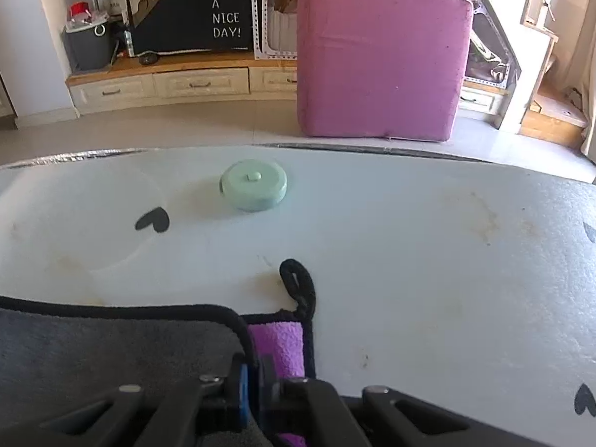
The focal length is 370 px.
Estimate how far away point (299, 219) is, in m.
0.264
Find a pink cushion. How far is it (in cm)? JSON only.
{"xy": [380, 50], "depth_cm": 121.3}
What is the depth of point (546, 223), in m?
0.260
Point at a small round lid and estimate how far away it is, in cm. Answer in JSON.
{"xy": [254, 186], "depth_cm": 26.8}
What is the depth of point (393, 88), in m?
1.333
